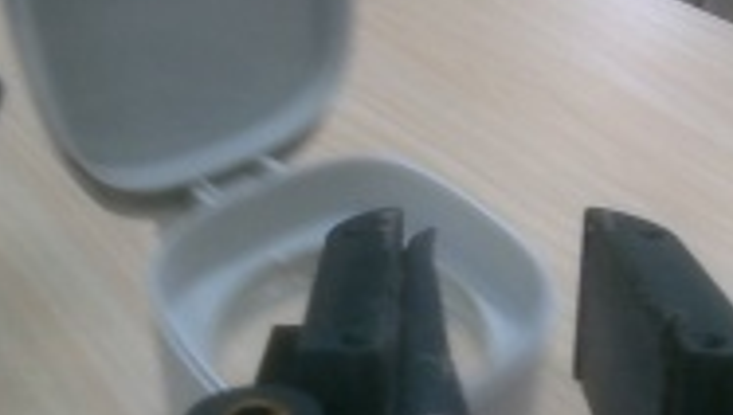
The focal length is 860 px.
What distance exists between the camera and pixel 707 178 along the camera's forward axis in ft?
1.24

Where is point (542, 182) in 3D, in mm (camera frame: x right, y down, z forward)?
(78, -11, 372)

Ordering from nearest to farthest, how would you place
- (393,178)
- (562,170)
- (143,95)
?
(143,95), (393,178), (562,170)

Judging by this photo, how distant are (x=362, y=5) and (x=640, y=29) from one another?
0.531 feet

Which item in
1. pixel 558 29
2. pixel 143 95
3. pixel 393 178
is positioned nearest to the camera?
pixel 143 95

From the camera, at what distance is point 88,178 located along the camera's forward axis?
179 millimetres

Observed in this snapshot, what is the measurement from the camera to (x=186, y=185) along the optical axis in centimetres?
19.1

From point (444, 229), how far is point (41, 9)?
9.5cm

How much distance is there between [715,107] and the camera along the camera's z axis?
42.4 centimetres

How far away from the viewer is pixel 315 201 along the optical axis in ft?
0.67

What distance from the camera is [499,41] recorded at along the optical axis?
1.540 ft

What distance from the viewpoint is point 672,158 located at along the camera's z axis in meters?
0.39

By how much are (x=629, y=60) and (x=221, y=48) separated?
326mm

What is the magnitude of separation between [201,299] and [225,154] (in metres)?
0.03

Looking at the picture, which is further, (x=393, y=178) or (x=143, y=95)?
(x=393, y=178)

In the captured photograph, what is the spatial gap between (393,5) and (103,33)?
346 mm

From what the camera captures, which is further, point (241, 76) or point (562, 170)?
point (562, 170)

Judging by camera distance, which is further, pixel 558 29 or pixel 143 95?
pixel 558 29

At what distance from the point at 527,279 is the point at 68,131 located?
97 millimetres

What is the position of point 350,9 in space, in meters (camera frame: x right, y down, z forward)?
(-0.003, -0.047, 0.202)

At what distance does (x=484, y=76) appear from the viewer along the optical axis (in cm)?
44.0

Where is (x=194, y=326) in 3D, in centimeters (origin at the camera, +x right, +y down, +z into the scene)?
(-3.6, 2.5, 18.1)

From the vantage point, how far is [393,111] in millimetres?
413
